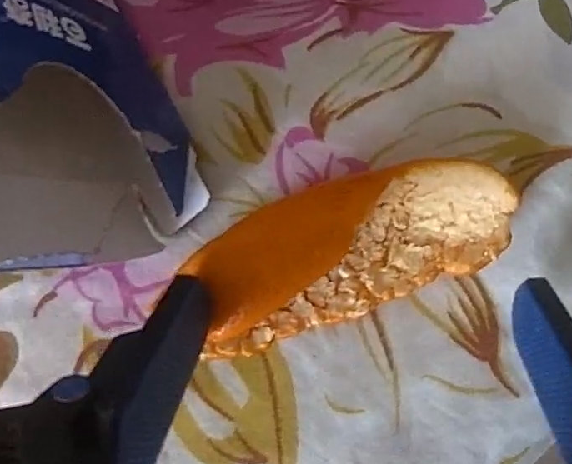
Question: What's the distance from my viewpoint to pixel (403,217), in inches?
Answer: 4.8

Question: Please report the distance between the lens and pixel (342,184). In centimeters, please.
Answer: 12.1

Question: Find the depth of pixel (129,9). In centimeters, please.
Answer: 15.5

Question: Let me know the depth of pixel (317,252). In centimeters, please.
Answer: 11.3

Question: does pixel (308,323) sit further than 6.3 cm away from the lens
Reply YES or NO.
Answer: YES.

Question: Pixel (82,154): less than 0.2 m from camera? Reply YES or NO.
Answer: YES.

